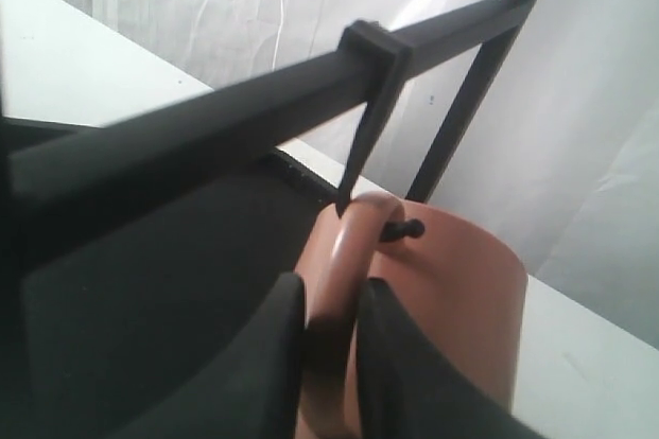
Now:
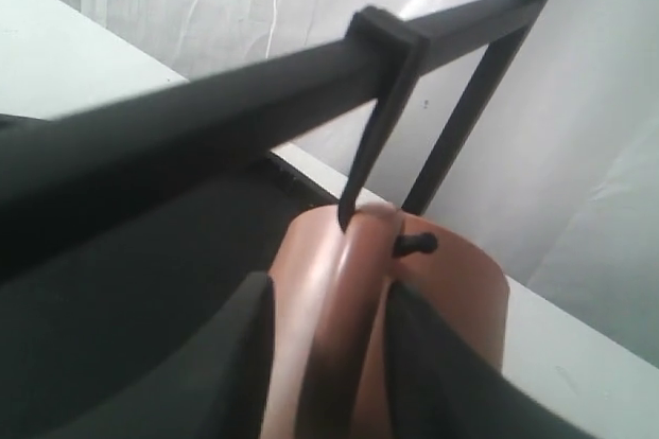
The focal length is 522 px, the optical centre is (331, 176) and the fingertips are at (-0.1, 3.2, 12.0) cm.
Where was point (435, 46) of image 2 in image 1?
[418, 54]
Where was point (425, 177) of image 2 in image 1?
[426, 169]
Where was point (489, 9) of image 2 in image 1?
[476, 15]
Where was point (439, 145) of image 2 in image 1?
[439, 139]
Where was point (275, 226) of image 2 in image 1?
[285, 220]
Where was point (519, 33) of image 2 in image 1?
[509, 33]
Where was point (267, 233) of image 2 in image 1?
[278, 227]
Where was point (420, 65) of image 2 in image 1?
[405, 71]
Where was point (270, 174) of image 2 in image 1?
[279, 171]
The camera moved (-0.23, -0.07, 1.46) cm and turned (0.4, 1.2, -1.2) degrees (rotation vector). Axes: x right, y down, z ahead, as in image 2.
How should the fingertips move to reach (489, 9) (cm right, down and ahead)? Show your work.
Match in image 1: (476, 15)
Lens distortion: small
Corrected for the turn = (476, 15) rotated by (-0.4, -1.2, 1.2) degrees = (467, 23)
Parallax in x = 467 − 489 = -22 px
Pixels from centre = 467 − 331 = 136 px
Depth = (focal length × move right − pixels from centre × move ahead) / parallax = (522 × (-0.23) − 136 × 1.46) / (-22) = (-120.06 − 198.56) / (-22) = -318.62 / (-22) = 14.5 cm
Right of the camera = (x − centre x) × depth / focal length = (489 − 331) × 14.5 / 522 = 4.4 cm
Down from the camera = (y − centre y) × depth / focal length = (9 − 176) × 14.5 / 522 = -4.6 cm
Offset = (right, down, depth) − fingertips = (4.4, -4.6, 14.5) − (-0.1, 3.2, 12.0) = (4.5, -7.8, 2.5) cm
Between the fingers? no
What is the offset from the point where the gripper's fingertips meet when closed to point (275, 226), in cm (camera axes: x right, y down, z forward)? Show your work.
Match in image 1: (285, 220)
Lens distortion: small
Corrected for the turn = (285, 220) rotated by (-0.4, -1.2, 1.2) degrees = (273, 223)
Parallax in y = 223 − 226 = -3 px, too small to triangulate
Estimated depth ≈ 28.2 cm
Right of the camera = (x − centre x) × depth / focal length = (275 − 331) × 28.2 / 522 = -3.0 cm
Down from the camera = (y − centre y) × depth / focal length = (226 − 176) × 28.2 / 522 = 2.7 cm
Offset = (right, down, depth) − fingertips = (-3.0, 2.7, 28.2) − (-0.1, 3.2, 12.0) = (-2.9, -0.5, 16.2) cm
Between the fingers? no
